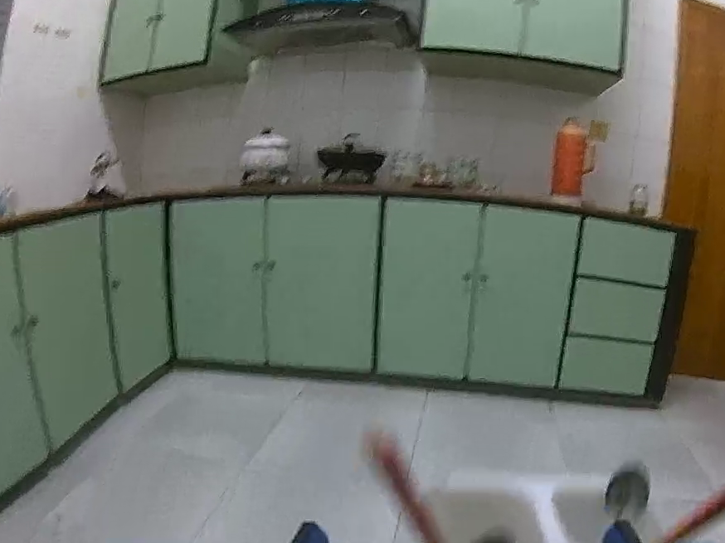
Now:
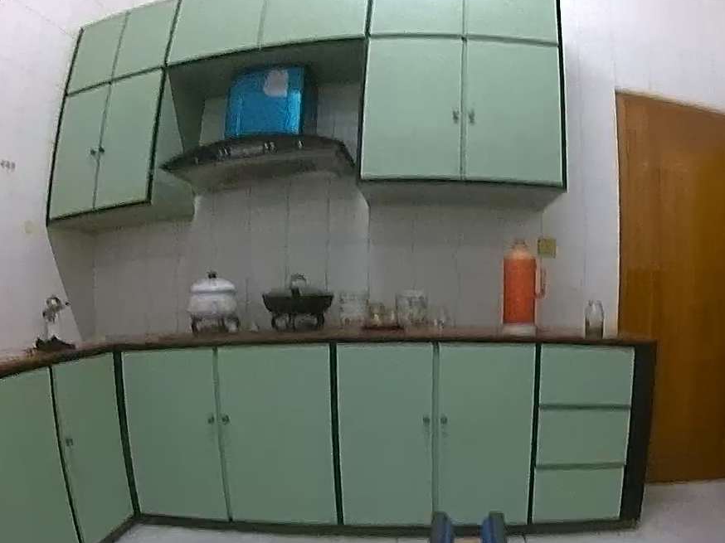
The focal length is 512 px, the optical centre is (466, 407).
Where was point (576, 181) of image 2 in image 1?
[633, 72]
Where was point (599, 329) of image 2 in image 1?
[642, 210]
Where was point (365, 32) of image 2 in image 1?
out of view
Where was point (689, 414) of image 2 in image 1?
[721, 312]
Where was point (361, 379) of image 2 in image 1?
[407, 232]
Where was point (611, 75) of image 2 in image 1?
out of view
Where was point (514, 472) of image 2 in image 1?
[547, 336]
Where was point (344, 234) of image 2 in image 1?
[400, 100]
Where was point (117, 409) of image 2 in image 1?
[163, 257]
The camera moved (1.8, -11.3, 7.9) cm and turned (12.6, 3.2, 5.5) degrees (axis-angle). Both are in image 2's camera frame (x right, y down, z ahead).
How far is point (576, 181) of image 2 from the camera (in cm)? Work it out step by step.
Same point in image 1: (633, 72)
Lens distortion: too large to triangulate
Depth by eye ≈ 231.8 cm
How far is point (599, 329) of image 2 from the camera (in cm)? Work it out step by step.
Same point in image 1: (642, 210)
Lens distortion: too large to triangulate
Depth by eye ≈ 194.4 cm
